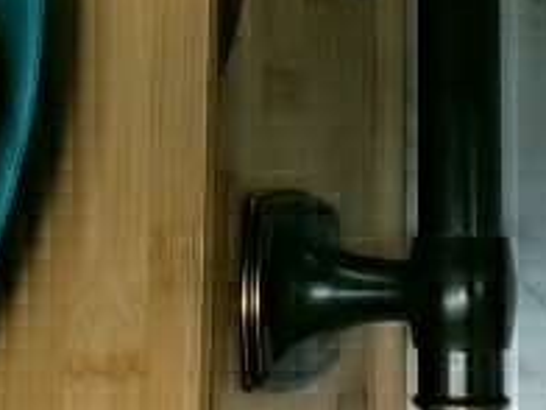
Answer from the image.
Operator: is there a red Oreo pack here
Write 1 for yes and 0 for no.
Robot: 0
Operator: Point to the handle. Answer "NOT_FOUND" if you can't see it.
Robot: <461, 157>
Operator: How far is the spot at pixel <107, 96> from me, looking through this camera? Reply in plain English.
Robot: Approximately 20.8 cm.
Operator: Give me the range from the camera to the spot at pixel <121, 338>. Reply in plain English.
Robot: Its depth is about 20.5 cm.
